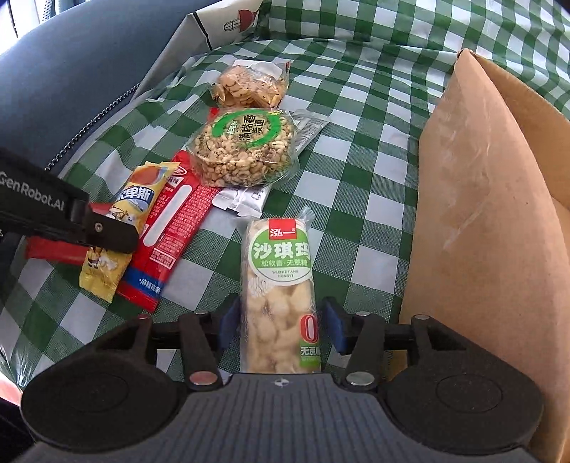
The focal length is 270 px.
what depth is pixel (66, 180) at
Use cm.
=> ~17.8cm.
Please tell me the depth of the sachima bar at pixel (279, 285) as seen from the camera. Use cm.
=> ~13.2cm.
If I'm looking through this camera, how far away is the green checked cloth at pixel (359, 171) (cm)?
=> ~23.7cm.
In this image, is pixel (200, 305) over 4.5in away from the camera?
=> Yes.
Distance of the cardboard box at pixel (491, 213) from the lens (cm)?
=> ~9.2cm.
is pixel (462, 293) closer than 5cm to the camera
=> No.
